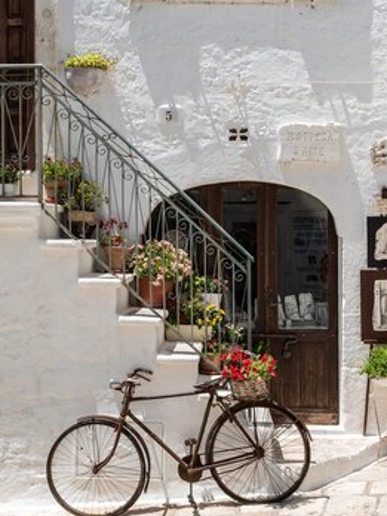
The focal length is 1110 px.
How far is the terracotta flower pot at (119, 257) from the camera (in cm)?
928.1
